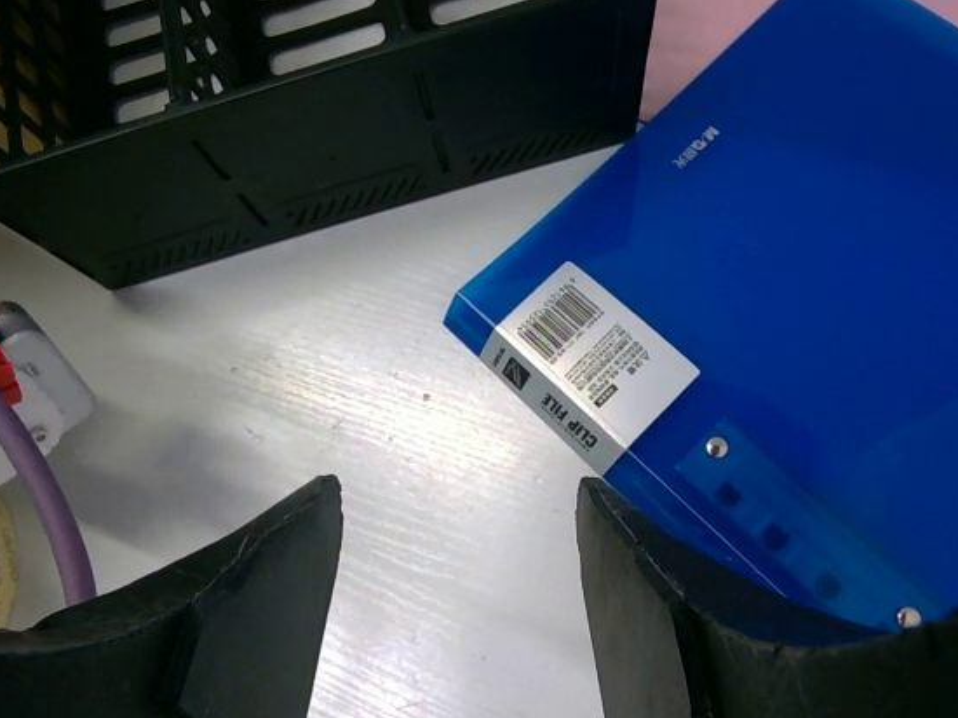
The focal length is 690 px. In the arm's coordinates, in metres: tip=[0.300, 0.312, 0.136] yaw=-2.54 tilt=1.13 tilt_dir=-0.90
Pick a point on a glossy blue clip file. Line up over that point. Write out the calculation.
Glossy blue clip file: pixel (814, 220)
Spot straight below the gripper: (513, 534)
Error right in the picture: about 0.126 m
Error up in the picture: about 0.125 m
Picture right, in the arm's axes = (cos(yaw), sin(yaw)) = (cos(-2.54), sin(-2.54)) = (-0.824, -0.566)
Picture up, in the arm's axes = (-sin(yaw), cos(yaw)) = (0.566, -0.824)
Move = error right * picture right + error up * picture up = 0.126 * (-0.824, -0.566) + 0.125 * (0.566, -0.824) = (-0.033, -0.174) m
Goal = tip + move = (0.300, 0.312) + (-0.033, -0.174) = (0.267, 0.138) m
Distance to move = sqrt((-0.033)^2 + (-0.174)^2) = 0.177 m
Lined up to begin with (within 0.02 m)? 0.177 >= 0.02, so no
